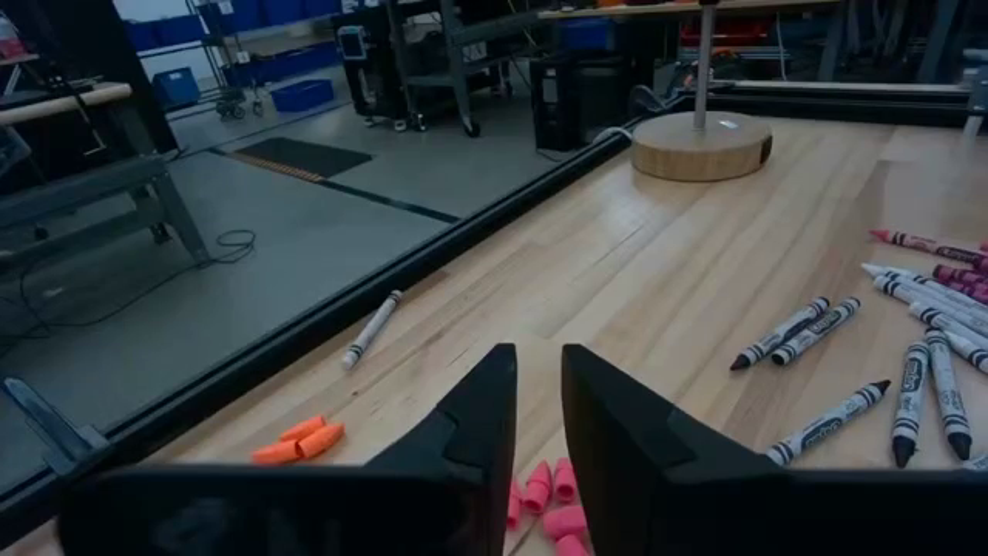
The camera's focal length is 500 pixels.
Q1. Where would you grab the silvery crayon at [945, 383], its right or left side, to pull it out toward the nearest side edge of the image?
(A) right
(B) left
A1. A

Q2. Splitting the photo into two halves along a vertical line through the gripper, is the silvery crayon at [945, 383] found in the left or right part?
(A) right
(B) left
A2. A

